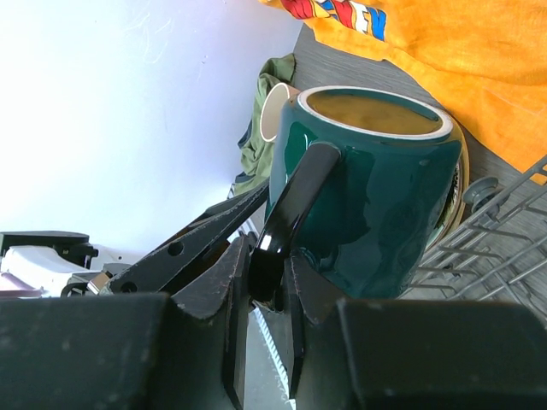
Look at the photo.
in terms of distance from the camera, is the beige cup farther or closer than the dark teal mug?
farther
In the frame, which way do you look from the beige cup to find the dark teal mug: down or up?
down
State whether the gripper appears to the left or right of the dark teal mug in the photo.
left
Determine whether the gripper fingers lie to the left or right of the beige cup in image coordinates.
left
